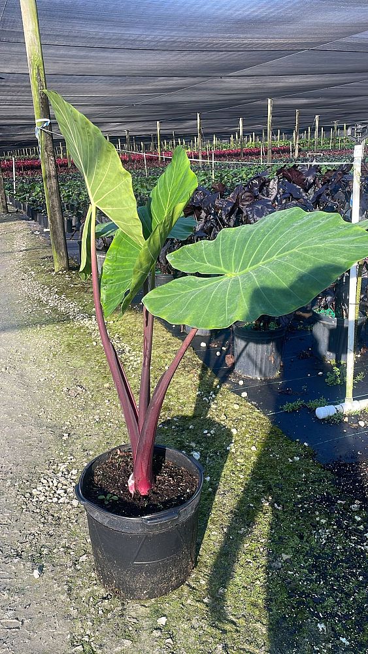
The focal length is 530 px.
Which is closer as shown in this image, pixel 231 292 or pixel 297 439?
pixel 231 292

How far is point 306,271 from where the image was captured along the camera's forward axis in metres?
1.32

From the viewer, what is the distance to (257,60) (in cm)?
861

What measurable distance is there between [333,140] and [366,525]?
26.8 m

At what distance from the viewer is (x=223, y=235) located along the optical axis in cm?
170

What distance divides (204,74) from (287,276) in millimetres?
9190

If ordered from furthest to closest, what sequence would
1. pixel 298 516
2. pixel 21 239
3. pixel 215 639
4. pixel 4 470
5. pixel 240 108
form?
pixel 240 108 > pixel 21 239 > pixel 4 470 > pixel 298 516 > pixel 215 639

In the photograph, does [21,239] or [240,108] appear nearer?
[21,239]

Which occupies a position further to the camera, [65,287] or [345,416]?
[65,287]

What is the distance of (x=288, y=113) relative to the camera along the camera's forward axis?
18.2 metres

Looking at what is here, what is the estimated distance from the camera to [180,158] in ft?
5.50

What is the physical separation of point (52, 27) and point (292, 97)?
8960 millimetres

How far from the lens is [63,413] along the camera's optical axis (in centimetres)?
330

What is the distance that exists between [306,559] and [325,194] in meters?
2.85

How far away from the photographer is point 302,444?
110 inches

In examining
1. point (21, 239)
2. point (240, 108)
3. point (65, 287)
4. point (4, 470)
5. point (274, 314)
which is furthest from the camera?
point (240, 108)

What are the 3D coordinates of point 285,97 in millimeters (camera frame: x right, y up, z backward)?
(2637, 5962, -13773)

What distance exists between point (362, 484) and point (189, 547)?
941 mm

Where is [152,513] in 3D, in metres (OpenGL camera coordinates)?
(-0.11, -0.64, -1.81)

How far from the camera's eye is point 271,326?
368cm

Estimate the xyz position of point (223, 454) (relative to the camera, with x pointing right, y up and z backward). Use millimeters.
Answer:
(207, -660, -2748)

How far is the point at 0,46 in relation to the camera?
22.1 feet

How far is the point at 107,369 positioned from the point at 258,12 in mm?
4877
